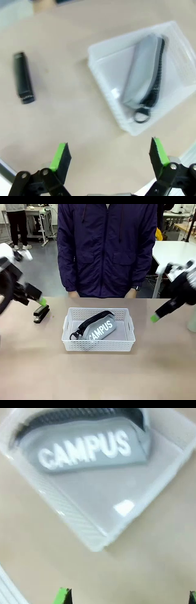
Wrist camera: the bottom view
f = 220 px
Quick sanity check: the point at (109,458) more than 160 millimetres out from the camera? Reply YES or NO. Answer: YES
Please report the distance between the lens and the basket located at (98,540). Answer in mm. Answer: 291 millimetres
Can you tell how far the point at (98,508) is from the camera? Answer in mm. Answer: 353 millimetres
